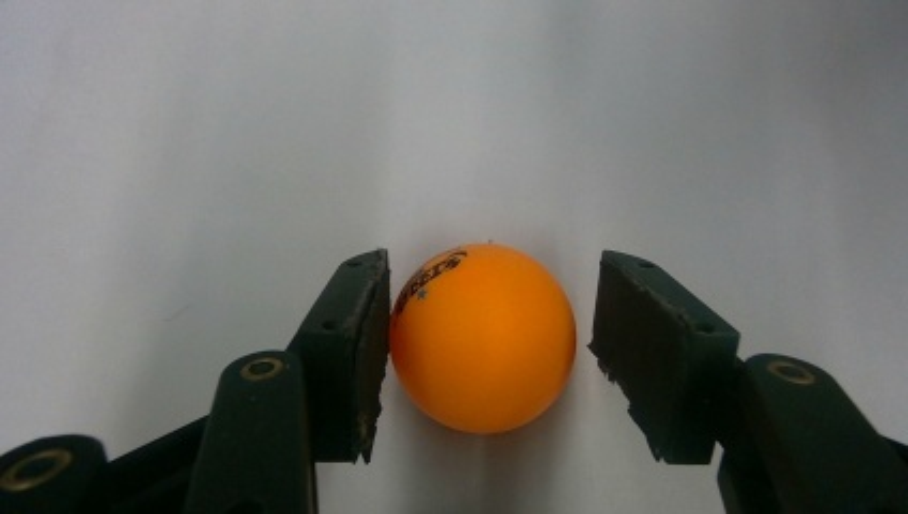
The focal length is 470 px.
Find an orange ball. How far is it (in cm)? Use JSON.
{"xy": [482, 335], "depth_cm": 7.4}
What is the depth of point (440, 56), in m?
0.143
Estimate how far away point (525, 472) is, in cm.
11.6
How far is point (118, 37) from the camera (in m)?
0.147
